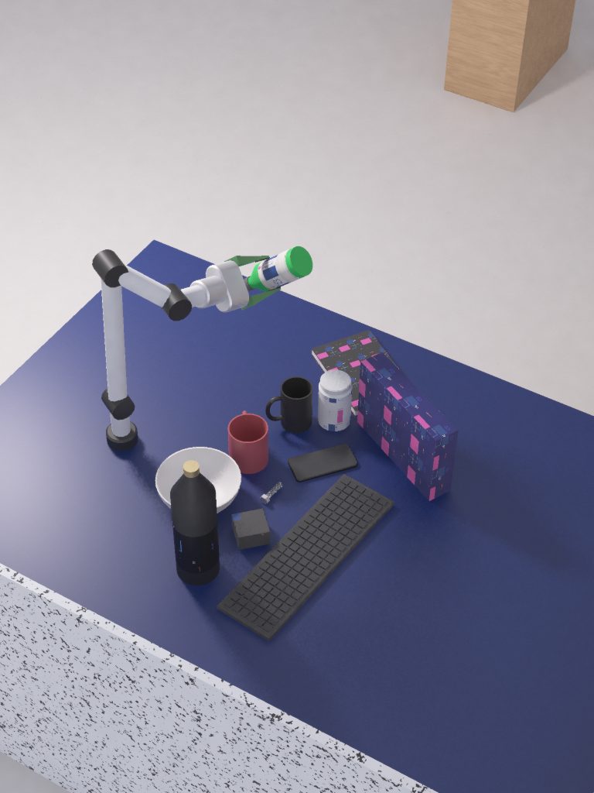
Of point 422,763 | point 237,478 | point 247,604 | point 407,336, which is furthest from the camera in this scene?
point 407,336

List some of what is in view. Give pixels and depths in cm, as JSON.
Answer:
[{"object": "bottle", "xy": [280, 269], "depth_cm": 297.4}]

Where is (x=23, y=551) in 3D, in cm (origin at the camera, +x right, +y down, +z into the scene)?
(-56.1, 31.8, 289.8)

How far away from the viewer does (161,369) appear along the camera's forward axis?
10.741 feet

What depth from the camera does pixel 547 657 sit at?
107.44 inches

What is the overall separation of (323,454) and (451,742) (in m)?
0.738

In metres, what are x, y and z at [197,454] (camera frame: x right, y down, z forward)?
(-0.213, 0.123, 3.029)

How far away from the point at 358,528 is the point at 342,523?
36 millimetres

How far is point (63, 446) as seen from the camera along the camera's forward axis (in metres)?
3.103

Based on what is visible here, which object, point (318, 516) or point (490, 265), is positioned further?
point (490, 265)

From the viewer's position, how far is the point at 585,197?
4747mm

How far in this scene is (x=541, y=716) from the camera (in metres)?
2.636

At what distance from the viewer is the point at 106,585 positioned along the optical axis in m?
2.840

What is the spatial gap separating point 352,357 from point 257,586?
69.1 centimetres

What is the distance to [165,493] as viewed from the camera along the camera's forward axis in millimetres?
2978

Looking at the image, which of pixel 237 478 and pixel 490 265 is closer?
pixel 237 478

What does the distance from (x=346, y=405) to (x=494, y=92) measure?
2.358m

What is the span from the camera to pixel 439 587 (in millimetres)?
2844
